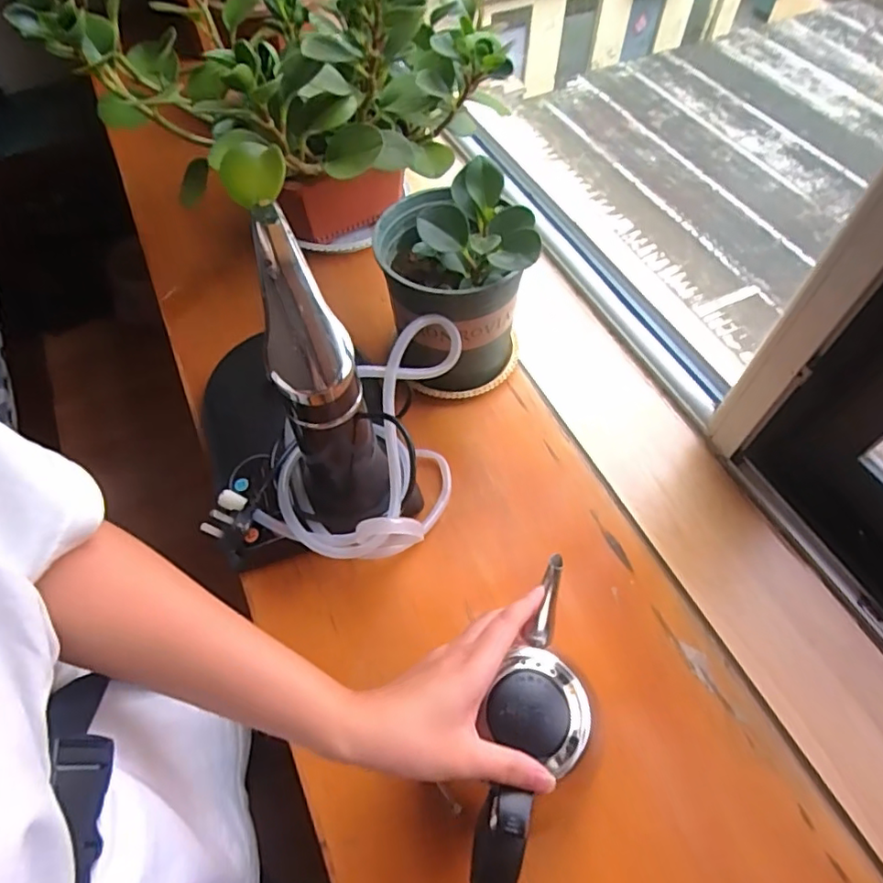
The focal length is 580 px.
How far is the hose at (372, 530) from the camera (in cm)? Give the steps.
Endpoints: (453, 324), (281, 537)
Physical size ≈ 26.3 cm
Size in the image = √((453 − 281)² + (537 − 324)²) = 274 px
Distance = focal length × physical size ÷ size in the image = 580 × 26.3 ÷ 274 = 55.7 cm
